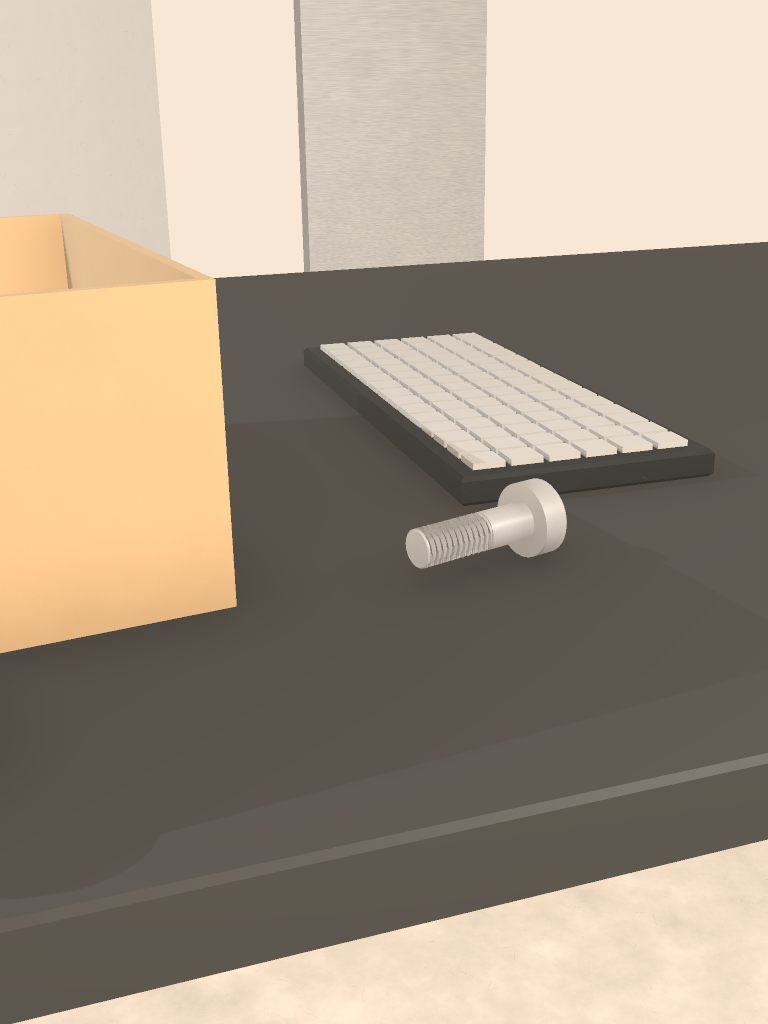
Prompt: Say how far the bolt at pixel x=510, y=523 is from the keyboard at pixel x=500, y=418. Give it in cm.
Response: 16 cm.

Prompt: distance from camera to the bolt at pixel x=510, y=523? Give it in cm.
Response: 46 cm.

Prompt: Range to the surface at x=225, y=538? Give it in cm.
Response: 42 cm.

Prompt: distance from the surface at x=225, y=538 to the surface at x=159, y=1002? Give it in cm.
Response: 92 cm.

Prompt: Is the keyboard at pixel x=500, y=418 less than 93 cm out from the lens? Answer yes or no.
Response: Yes.

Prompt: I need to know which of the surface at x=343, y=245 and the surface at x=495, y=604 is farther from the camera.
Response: The surface at x=343, y=245.

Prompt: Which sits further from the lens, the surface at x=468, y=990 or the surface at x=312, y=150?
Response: The surface at x=312, y=150.

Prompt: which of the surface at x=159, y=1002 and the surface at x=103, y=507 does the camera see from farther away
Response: The surface at x=159, y=1002.

